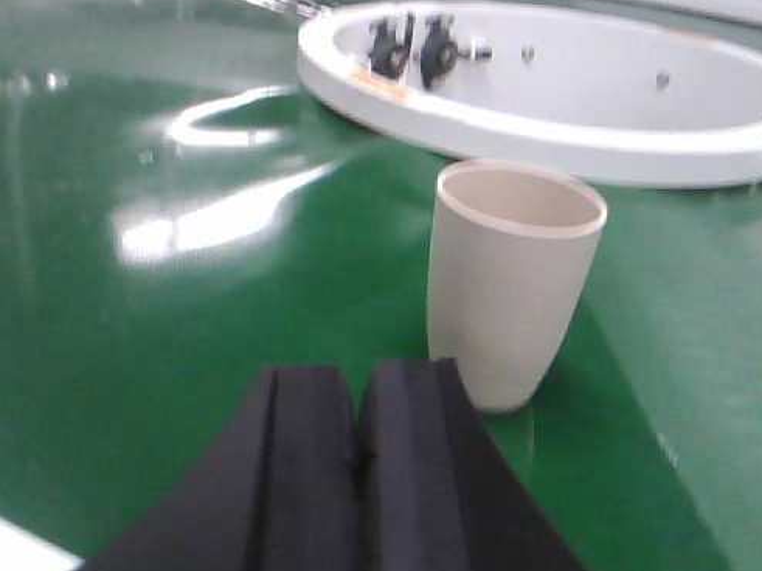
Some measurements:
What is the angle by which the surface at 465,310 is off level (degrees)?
84
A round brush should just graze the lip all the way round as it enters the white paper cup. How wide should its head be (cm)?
7.2
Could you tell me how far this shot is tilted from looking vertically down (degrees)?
59
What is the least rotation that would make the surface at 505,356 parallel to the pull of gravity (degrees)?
9
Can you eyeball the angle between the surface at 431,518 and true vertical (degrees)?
79
